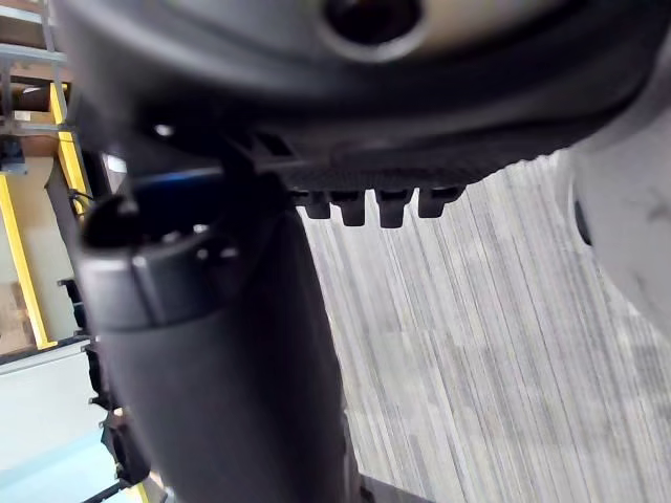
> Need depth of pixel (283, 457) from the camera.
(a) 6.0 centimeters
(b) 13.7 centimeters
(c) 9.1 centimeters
a
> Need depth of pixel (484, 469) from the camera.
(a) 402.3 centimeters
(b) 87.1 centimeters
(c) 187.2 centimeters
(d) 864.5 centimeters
b
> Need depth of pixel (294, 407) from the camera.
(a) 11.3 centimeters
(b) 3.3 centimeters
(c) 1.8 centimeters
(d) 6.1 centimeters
d
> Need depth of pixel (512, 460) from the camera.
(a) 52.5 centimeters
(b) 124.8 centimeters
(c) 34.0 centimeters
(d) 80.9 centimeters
d
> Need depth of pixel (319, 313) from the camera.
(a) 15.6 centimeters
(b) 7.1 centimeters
b
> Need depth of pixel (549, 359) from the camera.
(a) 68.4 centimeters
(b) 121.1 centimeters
a
